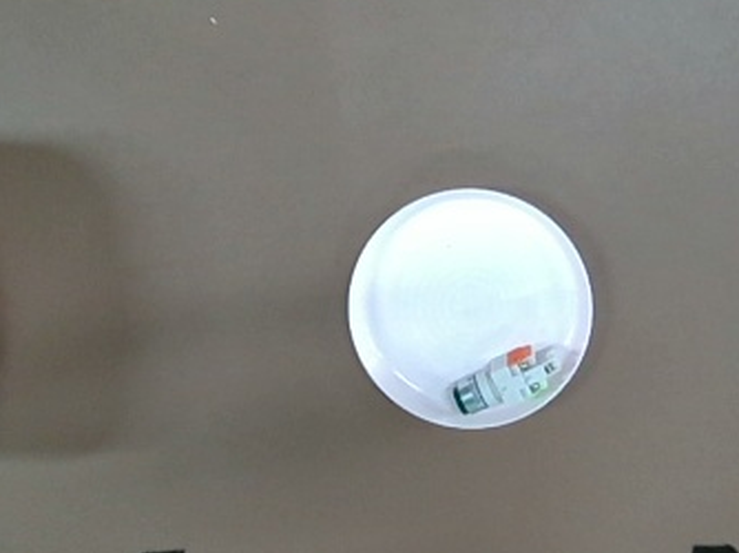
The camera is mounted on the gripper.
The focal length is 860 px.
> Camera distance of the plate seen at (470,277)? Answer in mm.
About 659 mm
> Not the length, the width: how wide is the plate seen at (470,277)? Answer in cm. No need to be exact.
About 19 cm
